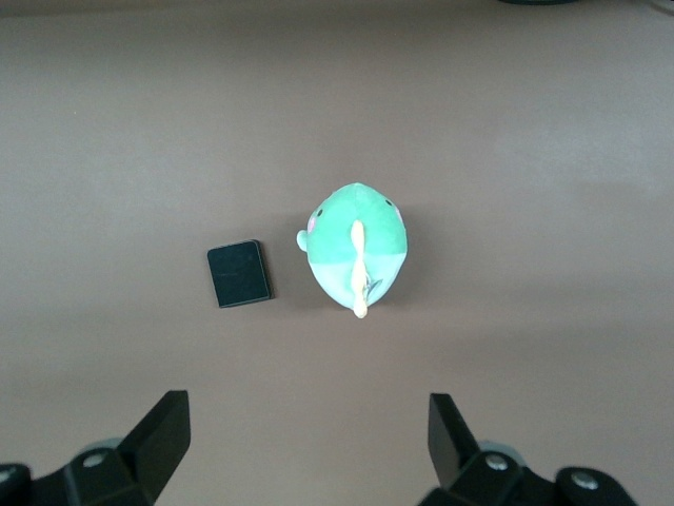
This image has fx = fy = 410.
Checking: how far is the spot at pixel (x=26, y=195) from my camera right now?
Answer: 57.1 centimetres
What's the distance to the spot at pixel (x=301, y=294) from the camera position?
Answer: 57.2 centimetres
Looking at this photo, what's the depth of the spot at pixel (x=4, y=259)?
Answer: 58.0 centimetres
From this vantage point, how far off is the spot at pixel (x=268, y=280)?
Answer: 57.0 centimetres
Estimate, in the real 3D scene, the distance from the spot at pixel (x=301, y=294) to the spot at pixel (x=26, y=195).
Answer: 41.4 centimetres
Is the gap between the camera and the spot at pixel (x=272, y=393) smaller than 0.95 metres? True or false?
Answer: True
